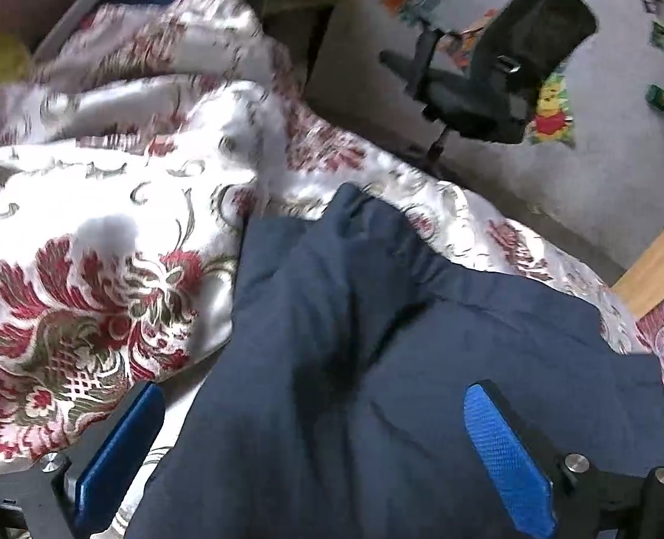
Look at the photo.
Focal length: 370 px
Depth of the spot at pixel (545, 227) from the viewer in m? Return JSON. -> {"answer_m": 1.831}
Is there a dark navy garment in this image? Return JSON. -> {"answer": true}
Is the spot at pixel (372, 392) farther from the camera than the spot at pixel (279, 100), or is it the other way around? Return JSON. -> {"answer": "spot at pixel (279, 100)"}
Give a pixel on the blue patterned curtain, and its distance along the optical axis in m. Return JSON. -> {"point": null, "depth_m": null}
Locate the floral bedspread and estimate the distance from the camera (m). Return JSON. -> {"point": [38, 293], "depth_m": 0.175}
